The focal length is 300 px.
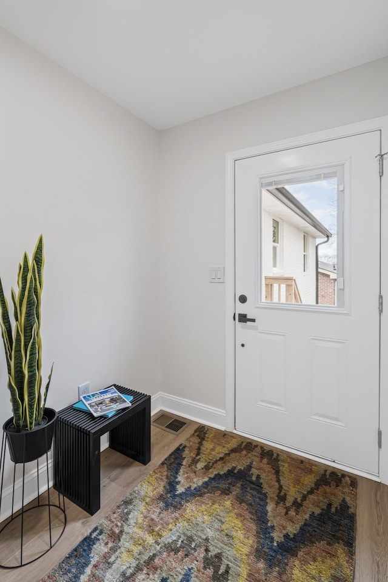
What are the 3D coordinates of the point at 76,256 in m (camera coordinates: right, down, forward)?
(-0.74, -0.22, 1.91)

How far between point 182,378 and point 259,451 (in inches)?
32.7

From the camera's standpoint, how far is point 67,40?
5.24ft

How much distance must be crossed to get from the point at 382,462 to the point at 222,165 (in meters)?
2.20

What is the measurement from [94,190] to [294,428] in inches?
82.8

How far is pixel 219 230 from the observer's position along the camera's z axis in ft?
7.63

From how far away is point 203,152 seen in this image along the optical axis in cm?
238

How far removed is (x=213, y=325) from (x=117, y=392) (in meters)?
0.86

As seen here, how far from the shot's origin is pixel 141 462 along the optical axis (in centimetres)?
197

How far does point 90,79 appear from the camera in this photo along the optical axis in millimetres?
1922

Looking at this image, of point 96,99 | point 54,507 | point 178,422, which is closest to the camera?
point 54,507

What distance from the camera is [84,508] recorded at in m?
1.60

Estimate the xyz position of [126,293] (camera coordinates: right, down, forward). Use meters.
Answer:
(-0.52, 0.02, 2.33)

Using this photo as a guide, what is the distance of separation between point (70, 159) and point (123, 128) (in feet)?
1.99

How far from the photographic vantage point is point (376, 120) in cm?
173

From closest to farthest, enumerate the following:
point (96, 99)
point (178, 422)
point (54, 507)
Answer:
1. point (54, 507)
2. point (96, 99)
3. point (178, 422)

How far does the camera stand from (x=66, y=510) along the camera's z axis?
63.2 inches

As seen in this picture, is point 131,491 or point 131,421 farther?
point 131,421

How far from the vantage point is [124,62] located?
1767 millimetres

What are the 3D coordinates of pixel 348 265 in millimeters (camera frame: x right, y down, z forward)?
(936, -156, 1845)

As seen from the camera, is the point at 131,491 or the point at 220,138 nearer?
the point at 131,491

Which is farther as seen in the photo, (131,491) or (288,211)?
(288,211)

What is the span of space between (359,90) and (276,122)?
0.49 metres
